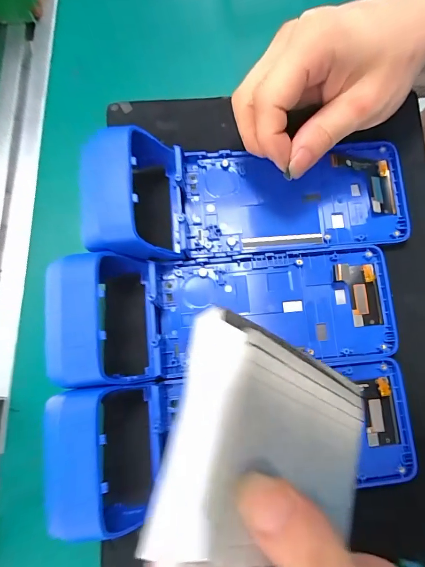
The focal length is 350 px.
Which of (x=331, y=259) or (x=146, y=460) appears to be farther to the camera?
(x=146, y=460)

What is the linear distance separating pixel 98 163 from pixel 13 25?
0.671 ft

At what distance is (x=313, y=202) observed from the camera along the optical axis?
0.864 feet

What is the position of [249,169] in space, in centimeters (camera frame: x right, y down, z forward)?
(2.9, -8.3, 27.0)

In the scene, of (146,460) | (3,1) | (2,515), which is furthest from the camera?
(3,1)

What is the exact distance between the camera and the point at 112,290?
10.32 inches

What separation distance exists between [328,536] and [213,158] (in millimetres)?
245

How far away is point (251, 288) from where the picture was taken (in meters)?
0.248

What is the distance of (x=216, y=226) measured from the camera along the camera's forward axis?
0.260m

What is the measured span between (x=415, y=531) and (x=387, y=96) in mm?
282

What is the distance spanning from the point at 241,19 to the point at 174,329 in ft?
1.021

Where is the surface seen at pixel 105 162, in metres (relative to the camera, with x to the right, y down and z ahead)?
(-0.066, -0.073, 0.238)

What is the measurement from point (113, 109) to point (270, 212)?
0.500ft

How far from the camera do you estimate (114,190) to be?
233 millimetres

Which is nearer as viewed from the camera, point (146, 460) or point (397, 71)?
point (397, 71)

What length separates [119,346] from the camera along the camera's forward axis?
25.3 centimetres

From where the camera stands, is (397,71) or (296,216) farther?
(296,216)

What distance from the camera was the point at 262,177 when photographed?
269 mm

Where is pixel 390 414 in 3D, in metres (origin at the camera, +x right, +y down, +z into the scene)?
(0.120, 0.090, 0.219)

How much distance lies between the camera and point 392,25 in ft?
0.650

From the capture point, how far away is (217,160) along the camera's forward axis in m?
0.272

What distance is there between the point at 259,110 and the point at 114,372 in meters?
0.189

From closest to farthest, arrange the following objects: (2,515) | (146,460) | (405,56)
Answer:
1. (405,56)
2. (2,515)
3. (146,460)
